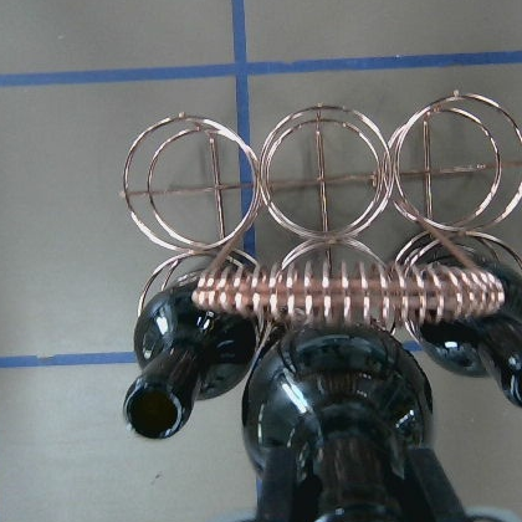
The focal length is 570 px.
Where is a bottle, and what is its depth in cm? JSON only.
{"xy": [195, 352], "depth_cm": 27.8}
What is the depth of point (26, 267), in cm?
48.7
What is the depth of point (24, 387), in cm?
49.9
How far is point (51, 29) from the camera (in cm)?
46.6
